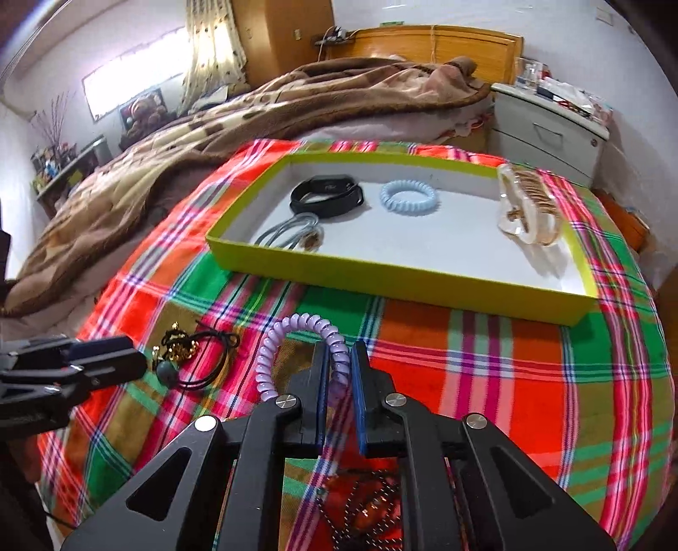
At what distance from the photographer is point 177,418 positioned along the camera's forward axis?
12.4 centimetres

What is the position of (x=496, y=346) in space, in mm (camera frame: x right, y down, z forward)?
(95, 37, 131)

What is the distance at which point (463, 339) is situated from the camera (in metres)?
0.14

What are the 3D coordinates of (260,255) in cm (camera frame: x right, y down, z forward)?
(-5.0, -1.9, 16.5)

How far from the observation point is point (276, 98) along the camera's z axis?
0.83 metres

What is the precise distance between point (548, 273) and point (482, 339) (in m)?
0.09

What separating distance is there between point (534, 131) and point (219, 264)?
885 mm

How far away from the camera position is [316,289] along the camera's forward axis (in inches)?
6.87

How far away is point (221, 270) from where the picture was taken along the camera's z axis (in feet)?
0.65

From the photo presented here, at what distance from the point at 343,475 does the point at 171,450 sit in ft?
0.27

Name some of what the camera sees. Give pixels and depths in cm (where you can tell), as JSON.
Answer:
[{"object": "purple spiral hair tie", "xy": [268, 359]}, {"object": "black band", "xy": [326, 193]}, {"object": "grey cord", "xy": [293, 231]}, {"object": "blue spiral tie", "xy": [409, 197]}, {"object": "yellow-green tray", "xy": [382, 284], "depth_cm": 15.1}]

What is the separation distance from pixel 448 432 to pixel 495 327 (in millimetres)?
99

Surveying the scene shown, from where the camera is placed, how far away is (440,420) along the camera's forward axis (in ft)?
0.23

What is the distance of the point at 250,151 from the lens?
14.08 inches

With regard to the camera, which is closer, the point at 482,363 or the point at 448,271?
the point at 482,363

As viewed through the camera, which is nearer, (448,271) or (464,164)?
(448,271)

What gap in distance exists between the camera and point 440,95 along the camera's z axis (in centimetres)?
57.4

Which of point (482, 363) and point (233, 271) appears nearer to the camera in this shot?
point (482, 363)
